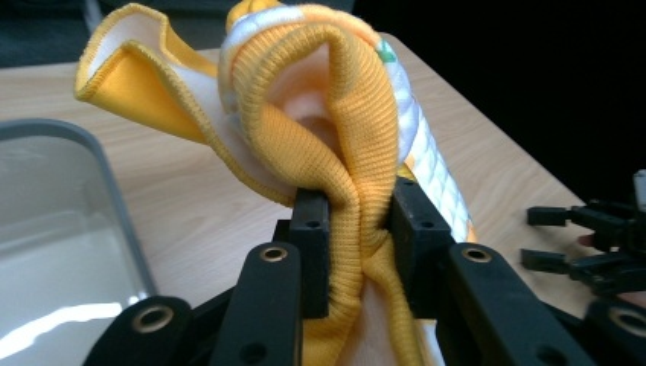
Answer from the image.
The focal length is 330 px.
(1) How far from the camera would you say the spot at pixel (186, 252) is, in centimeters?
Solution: 26.5
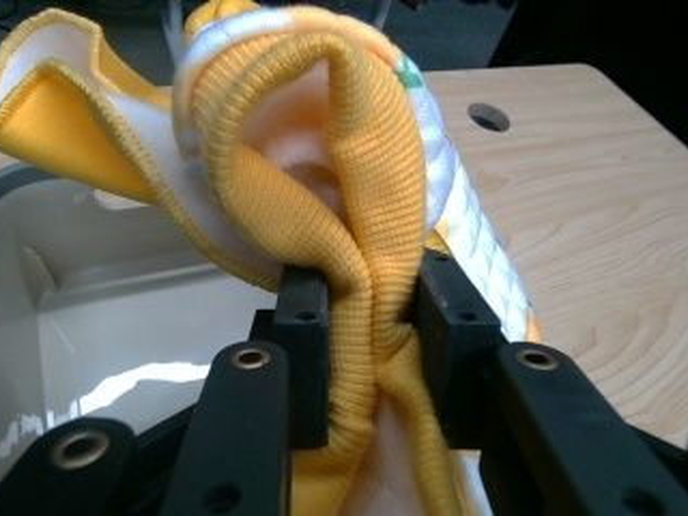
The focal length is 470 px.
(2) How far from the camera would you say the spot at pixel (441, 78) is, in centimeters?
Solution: 53.7
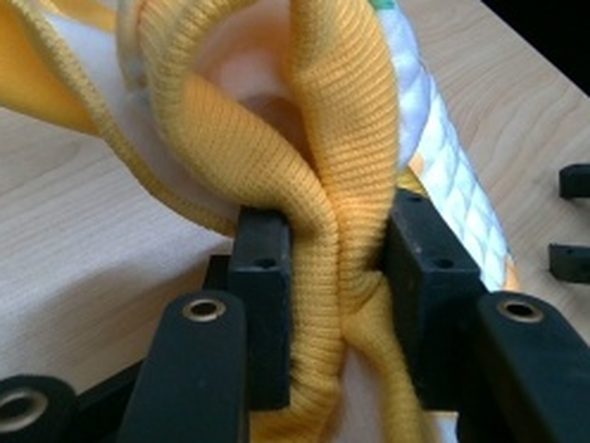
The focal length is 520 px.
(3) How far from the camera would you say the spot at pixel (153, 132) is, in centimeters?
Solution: 9.7
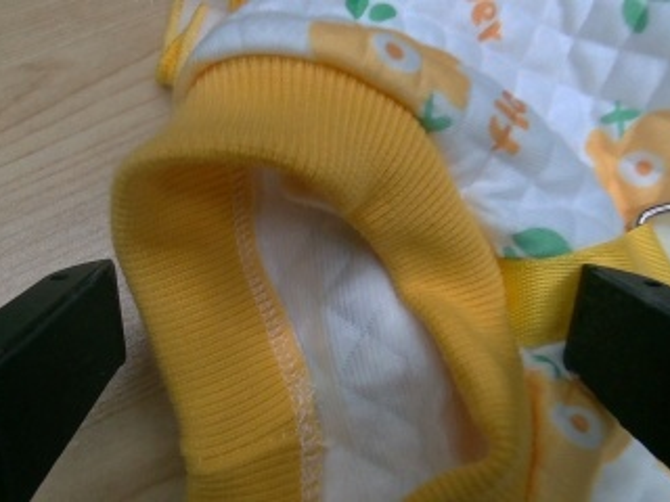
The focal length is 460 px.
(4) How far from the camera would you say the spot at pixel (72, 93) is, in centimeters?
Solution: 11.5
